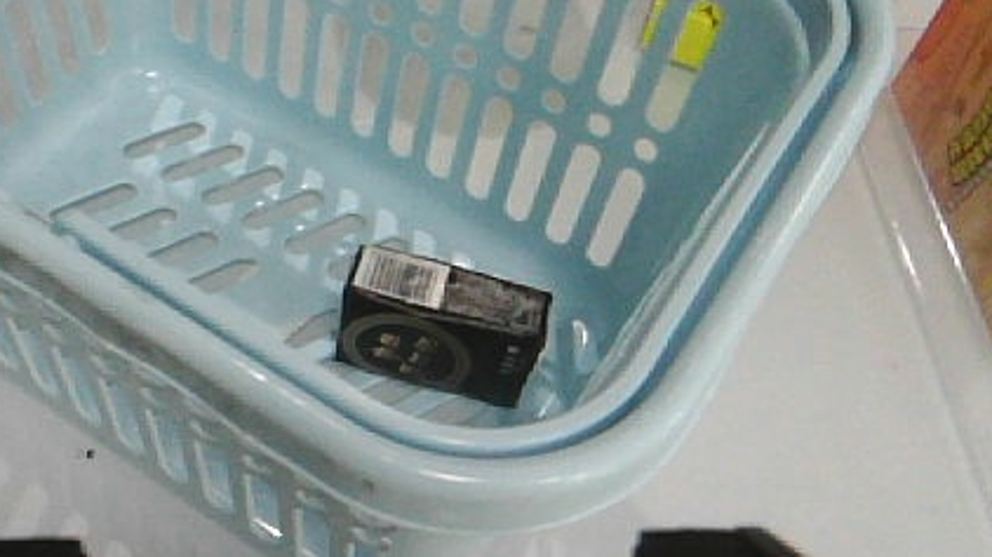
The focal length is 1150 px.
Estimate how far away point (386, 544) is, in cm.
32.3
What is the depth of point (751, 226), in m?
0.273
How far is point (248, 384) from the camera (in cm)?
24.2
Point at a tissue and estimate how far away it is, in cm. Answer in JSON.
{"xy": [445, 323], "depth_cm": 40.5}
